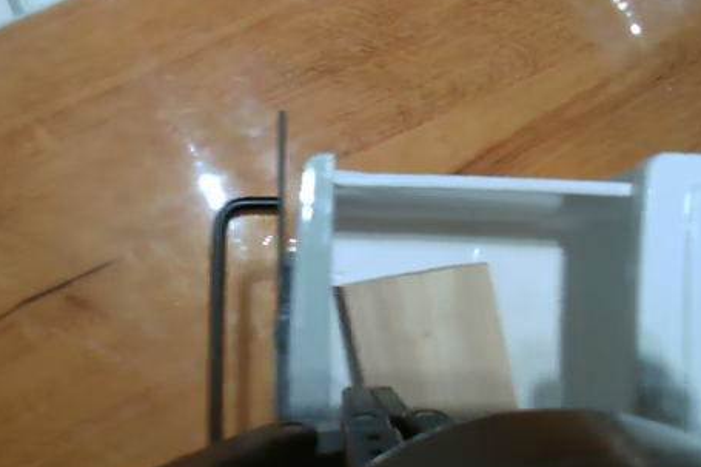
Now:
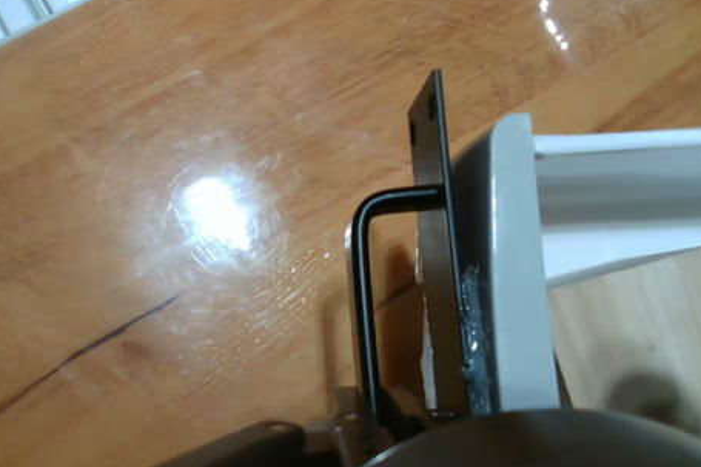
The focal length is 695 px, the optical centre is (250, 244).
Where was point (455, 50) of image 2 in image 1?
[369, 72]
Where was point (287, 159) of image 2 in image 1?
[218, 153]
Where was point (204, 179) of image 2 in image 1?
[146, 164]
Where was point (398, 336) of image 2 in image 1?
hidden
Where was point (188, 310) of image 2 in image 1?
[123, 273]
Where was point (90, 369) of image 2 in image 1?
[37, 313]
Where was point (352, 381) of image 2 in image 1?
[251, 344]
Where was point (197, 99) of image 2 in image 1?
[146, 95]
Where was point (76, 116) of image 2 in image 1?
[42, 101]
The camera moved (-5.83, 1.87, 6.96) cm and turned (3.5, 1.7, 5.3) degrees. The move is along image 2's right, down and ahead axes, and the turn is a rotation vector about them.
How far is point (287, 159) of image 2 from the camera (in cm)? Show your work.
In image 1: (218, 153)
Lens distortion: small
With the camera's turn undone = (218, 153) rotated by (-3.5, -1.7, -5.3) degrees = (191, 200)
Parallax in x = 191 − 287 = -96 px
Pixels from centre = 191 − 250 = -59 px
Depth = (focal length × move right − pixels from centre × move ahead) / parallax = (695 × (-5.83) − (-59) × 6.96) / (-96) = (-4051.85 − (-410.64)) / (-96) = -3641.21 / (-96) = 37.9 cm
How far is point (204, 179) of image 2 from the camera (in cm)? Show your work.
In image 1: (146, 164)
Lens distortion: small
With the camera's turn undone = (146, 164) rotated by (-3.5, -1.7, -5.3) degrees = (120, 217)
Parallax in x = 120 − 204 = -84 px
Pixels from centre = 120 − 250 = -130 px
Depth = (focal length × move right − pixels from centre × move ahead) / parallax = (695 × (-5.83) − (-130) × 6.96) / (-84) = (-4051.85 − (-904.8)) / (-84) = -3147.05 / (-84) = 37.5 cm
